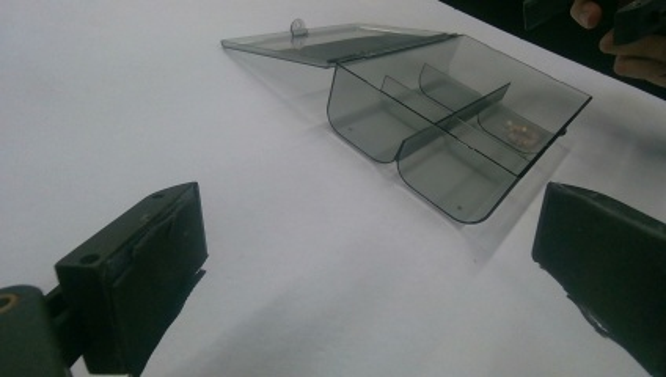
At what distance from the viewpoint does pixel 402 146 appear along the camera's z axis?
199mm

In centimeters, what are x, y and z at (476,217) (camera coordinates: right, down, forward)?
(8.1, 1.6, 19.1)

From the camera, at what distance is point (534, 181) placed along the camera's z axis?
0.813 feet

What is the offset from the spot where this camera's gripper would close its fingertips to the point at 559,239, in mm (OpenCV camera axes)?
(40, 9, -37)

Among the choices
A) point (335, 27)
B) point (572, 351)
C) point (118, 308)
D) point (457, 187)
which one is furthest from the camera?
point (335, 27)

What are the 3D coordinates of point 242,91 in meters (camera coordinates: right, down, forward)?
(-0.065, -0.070, 0.246)

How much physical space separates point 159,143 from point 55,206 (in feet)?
0.19

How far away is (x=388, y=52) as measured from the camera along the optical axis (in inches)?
9.61

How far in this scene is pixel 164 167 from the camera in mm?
177

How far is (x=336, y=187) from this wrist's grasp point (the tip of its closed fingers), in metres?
0.08

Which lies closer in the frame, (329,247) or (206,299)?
(206,299)

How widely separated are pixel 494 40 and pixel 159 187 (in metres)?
0.52

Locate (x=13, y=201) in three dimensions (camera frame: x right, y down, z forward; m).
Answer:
(-0.135, 0.005, 0.143)

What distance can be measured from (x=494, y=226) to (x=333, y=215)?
0.320 ft

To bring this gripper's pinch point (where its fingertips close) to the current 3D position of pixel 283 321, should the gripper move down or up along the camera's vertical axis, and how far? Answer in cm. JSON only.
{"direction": "down", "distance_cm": 5.0}

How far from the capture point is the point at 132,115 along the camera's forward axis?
200 millimetres

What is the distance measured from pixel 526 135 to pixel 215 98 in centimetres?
25.6

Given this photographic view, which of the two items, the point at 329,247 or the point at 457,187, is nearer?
the point at 329,247

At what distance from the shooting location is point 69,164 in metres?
0.16

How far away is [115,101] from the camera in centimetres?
20.5

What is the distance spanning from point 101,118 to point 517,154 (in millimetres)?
286

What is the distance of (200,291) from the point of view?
0.437 ft

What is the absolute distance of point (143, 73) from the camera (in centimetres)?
23.5

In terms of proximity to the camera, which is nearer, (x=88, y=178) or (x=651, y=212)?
(x=88, y=178)

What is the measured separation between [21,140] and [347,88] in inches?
6.79

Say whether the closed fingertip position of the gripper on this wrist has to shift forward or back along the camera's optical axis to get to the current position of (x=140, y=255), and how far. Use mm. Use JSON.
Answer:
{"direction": "back", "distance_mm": 44}

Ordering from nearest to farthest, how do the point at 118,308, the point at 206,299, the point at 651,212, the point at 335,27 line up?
1. the point at 118,308
2. the point at 206,299
3. the point at 651,212
4. the point at 335,27
